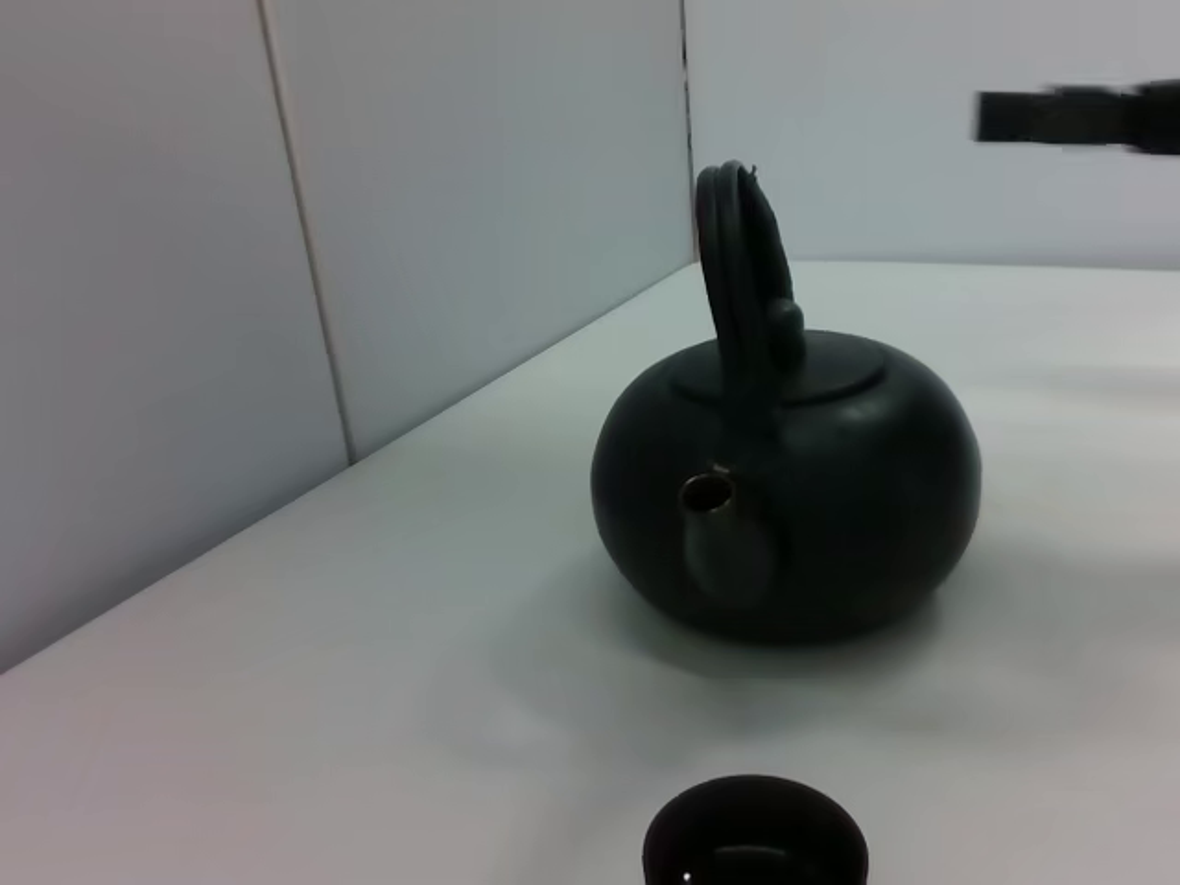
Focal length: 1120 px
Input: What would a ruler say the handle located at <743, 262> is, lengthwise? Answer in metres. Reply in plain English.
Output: The estimated length of the handle located at <743, 262> is 0.078 metres.
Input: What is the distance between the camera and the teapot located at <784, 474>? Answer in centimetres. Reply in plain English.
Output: In this image, the depth of the teapot located at <784, 474> is roughly 33.9 centimetres.
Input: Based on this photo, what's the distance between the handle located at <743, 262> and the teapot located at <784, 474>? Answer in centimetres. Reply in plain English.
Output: Between the handle located at <743, 262> and the teapot located at <784, 474>, the distance is 6.6 centimetres.
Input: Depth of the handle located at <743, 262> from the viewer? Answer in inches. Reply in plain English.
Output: The depth of the handle located at <743, 262> is 13.4 inches.
